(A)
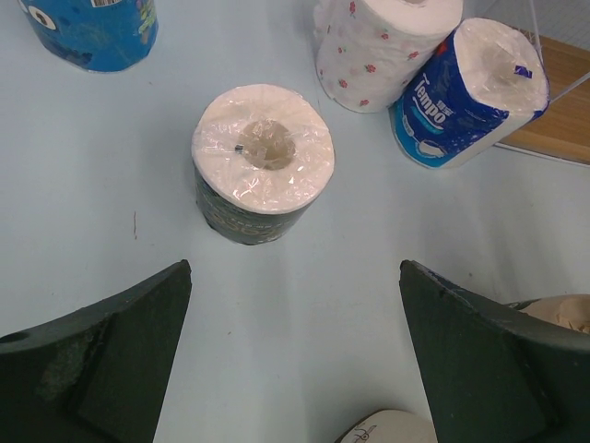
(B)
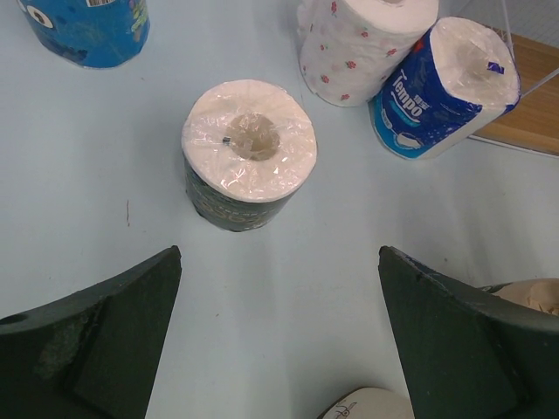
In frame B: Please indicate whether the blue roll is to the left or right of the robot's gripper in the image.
left
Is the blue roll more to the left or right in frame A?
left
